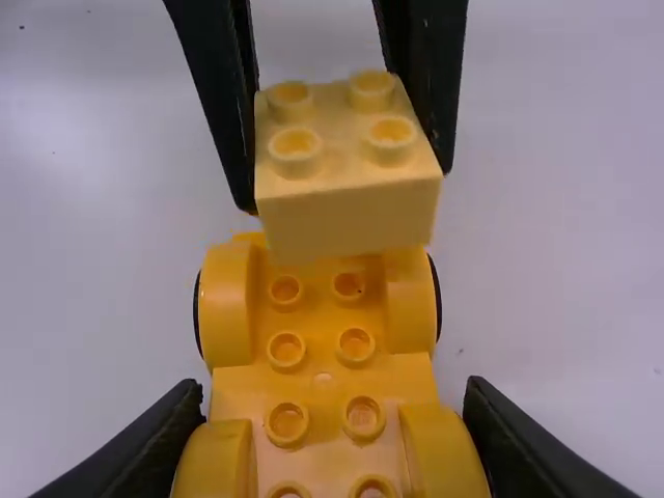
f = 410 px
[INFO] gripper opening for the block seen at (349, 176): 31 mm
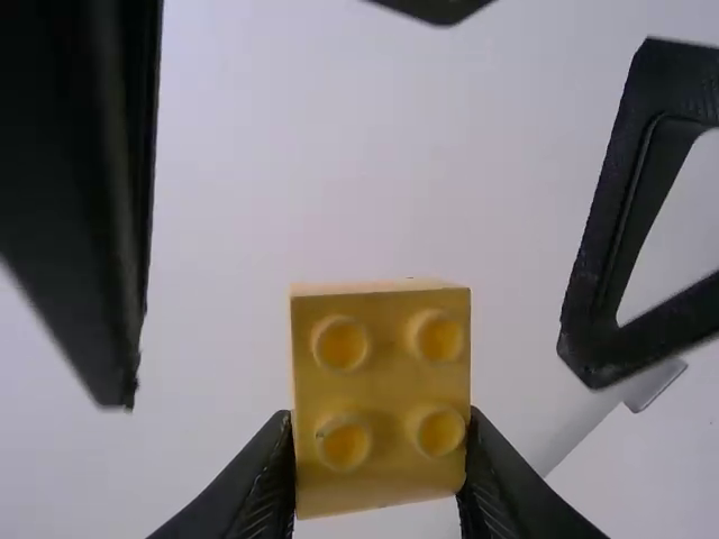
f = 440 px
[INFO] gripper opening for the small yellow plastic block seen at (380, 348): 30 mm
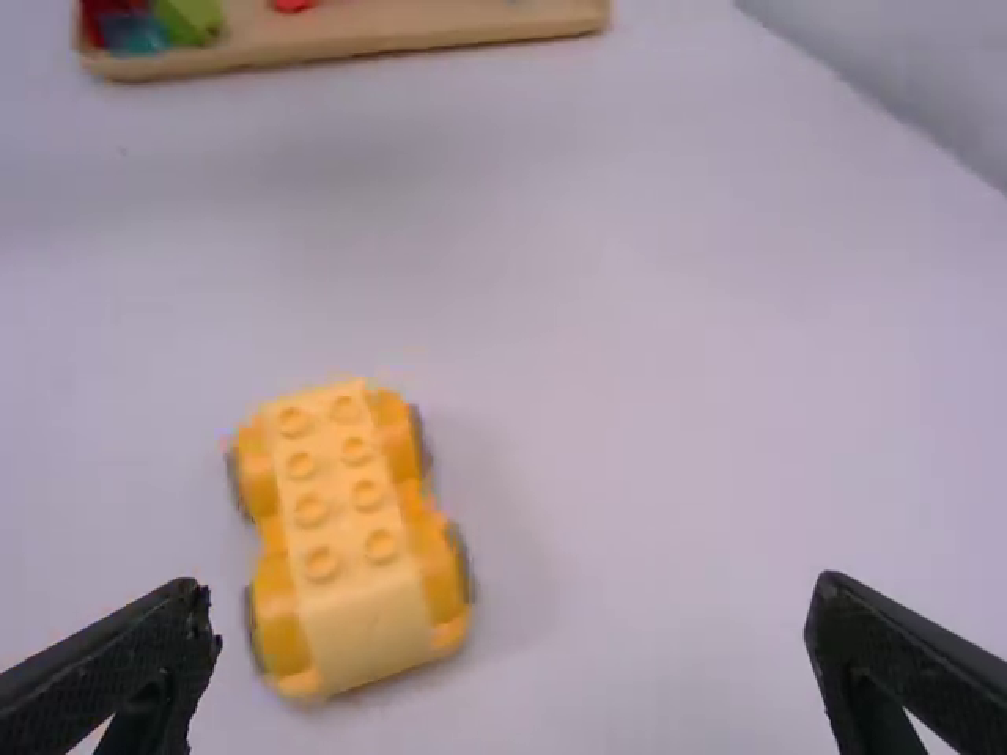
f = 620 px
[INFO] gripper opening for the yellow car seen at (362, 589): 53 mm
